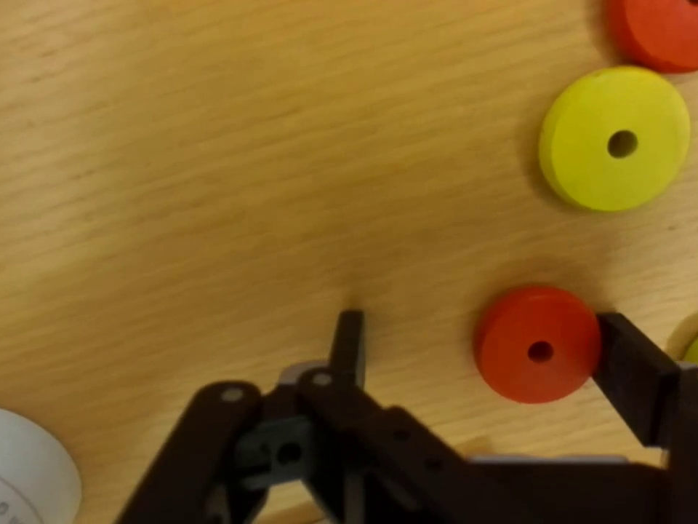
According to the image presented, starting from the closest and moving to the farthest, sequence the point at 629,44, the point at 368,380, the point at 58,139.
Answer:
the point at 629,44, the point at 58,139, the point at 368,380

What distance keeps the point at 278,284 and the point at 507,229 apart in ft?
0.22

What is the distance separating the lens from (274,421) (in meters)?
0.11

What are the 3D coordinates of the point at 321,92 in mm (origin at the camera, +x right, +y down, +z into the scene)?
(-7, -44, 138)

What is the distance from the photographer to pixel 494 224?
0.15 m

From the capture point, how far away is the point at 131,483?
18.8cm

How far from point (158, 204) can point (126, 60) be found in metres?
0.04

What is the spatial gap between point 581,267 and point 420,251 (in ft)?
0.16

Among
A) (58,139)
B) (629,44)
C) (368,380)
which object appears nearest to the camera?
(629,44)

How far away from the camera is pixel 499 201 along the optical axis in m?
0.15

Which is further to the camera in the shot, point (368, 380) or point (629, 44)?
point (368, 380)

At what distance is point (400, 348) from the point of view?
6.51 inches

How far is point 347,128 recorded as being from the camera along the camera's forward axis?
14.1 cm

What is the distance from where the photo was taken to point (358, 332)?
0.14m

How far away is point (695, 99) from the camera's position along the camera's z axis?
134mm

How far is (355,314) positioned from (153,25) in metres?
0.09

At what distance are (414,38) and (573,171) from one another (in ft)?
0.17

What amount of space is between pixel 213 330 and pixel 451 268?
0.244 ft

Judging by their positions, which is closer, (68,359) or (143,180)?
(143,180)

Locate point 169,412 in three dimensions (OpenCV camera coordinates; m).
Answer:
(-0.058, 0.049, 0.177)

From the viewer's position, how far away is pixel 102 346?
16.8cm

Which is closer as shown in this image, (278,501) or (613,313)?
(613,313)

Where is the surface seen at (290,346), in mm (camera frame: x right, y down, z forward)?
(-18, 26, 166)
